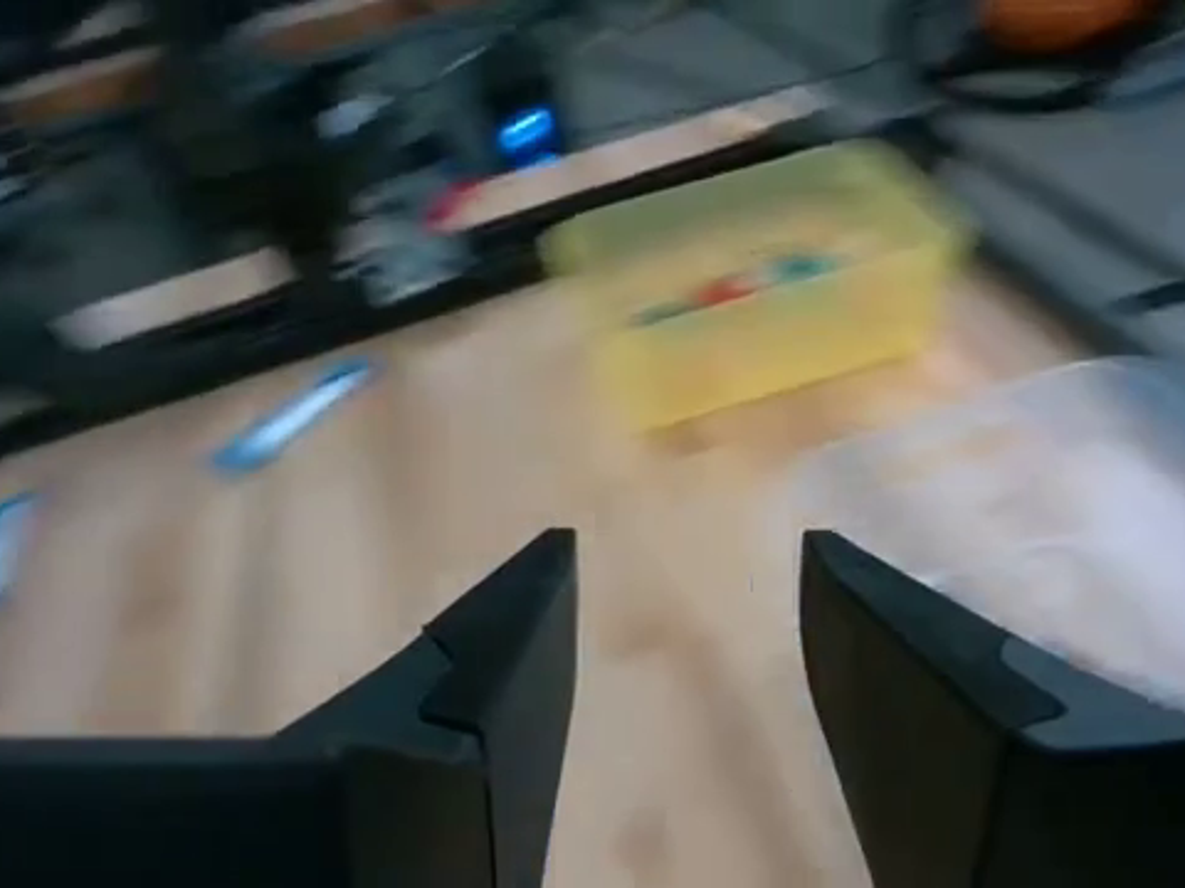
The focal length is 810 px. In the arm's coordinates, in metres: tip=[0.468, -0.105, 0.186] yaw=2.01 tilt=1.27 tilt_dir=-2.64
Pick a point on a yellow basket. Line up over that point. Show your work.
Yellow basket: at (823, 233)
Spot straight below the gripper: below the image
Offset right in the image ~ 0.082 m
Offset up in the image ~ 0.393 m
Image right, in the arm's axes = (cos(yaw), sin(yaw)) = (cos(2.01), sin(2.01)) = (-0.425, 0.905)
Image up, in the arm's axes = (-sin(yaw), cos(yaw)) = (-0.905, -0.425)
Move = offset right * image right + offset up * image up = 0.082 * (-0.425, 0.905) + 0.393 * (-0.905, -0.425) = (-0.391, -0.093) m
Goal = tip + move = (0.468, -0.105) + (-0.391, -0.093) = (0.077, -0.198) m
Length of the move = sqrt((-0.391)**2 + (-0.093)**2) = 0.402 m
Lined up before the move (within 0.02 m)? 0.402 >= 0.02, so no
